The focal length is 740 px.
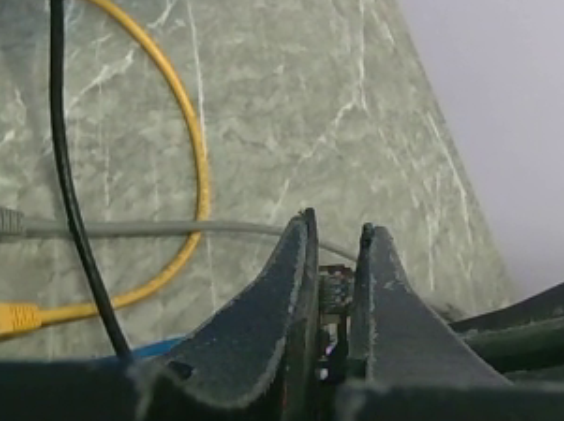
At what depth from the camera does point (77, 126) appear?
41.0cm

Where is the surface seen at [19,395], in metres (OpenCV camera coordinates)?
(-0.012, 0.008, 0.036)

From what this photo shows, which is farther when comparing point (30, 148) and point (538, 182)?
point (538, 182)

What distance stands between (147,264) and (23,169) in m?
0.082

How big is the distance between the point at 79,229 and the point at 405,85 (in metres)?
0.478

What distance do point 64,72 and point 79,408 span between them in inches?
15.93

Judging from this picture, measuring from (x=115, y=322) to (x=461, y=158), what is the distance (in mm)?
547

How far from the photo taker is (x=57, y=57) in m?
0.394

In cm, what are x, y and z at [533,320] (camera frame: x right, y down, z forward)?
(5.7, 2.5, 16.4)

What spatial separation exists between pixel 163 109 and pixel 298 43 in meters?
0.197

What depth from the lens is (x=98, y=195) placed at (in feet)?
1.331

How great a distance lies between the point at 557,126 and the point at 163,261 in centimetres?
51.4

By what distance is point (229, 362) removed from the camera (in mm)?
82

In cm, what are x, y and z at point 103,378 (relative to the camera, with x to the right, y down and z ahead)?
(-0.8, 0.8, 3.6)

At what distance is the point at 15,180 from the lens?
370mm

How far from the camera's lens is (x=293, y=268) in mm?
115

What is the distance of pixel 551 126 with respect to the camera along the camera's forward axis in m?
0.771

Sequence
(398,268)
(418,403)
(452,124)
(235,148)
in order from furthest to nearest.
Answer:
1. (452,124)
2. (235,148)
3. (398,268)
4. (418,403)

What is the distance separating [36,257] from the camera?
1.199 ft

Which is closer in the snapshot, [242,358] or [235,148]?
[242,358]

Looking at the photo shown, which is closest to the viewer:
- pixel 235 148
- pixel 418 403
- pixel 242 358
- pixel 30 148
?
pixel 418 403

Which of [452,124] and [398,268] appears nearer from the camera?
[398,268]

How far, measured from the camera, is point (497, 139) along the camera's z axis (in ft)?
2.655
